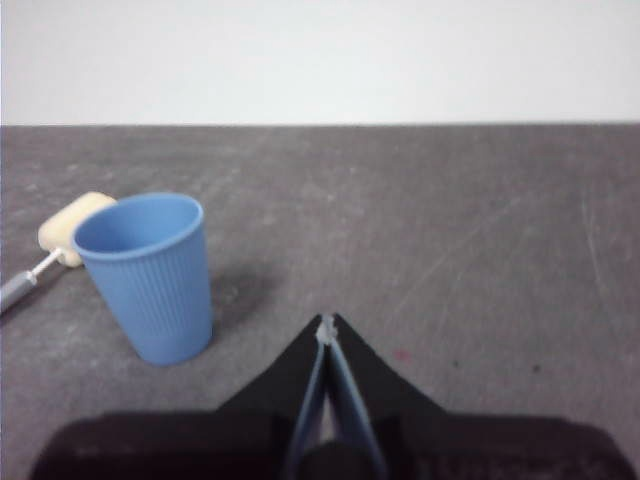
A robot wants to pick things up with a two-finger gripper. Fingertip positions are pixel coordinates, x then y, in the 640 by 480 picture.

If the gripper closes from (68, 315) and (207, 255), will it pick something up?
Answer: No

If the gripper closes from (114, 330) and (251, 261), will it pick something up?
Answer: No

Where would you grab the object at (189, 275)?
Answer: [[78, 280], [215, 238]]

